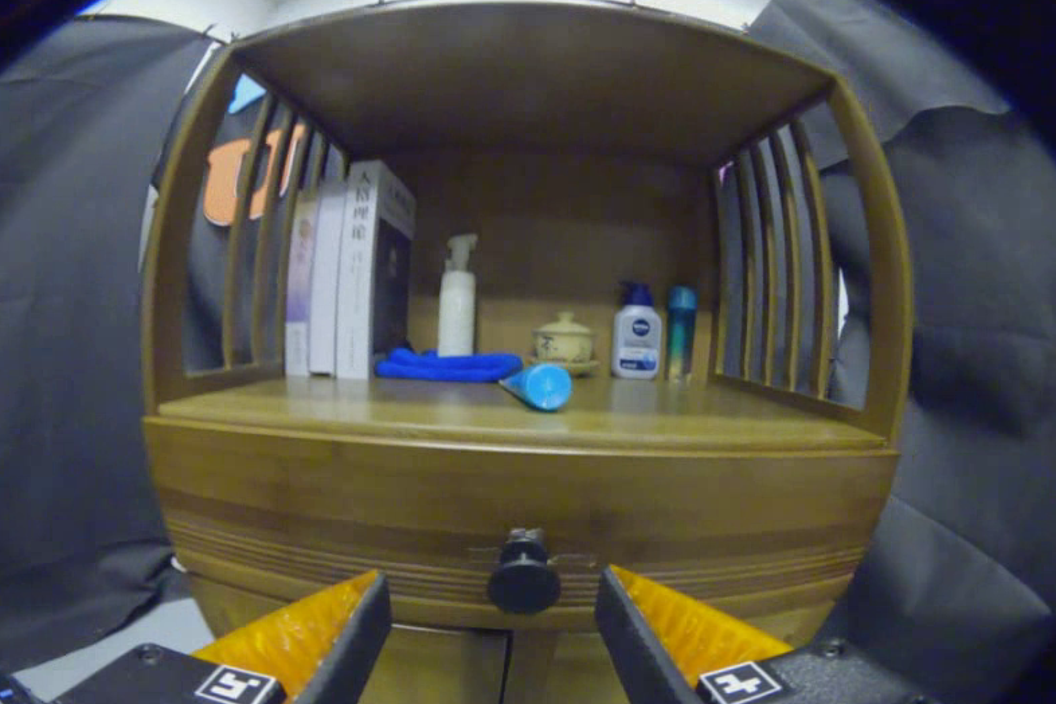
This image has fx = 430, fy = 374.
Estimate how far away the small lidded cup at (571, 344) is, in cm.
50.6
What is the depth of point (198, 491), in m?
0.239
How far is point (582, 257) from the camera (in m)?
0.538
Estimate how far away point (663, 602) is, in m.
0.115
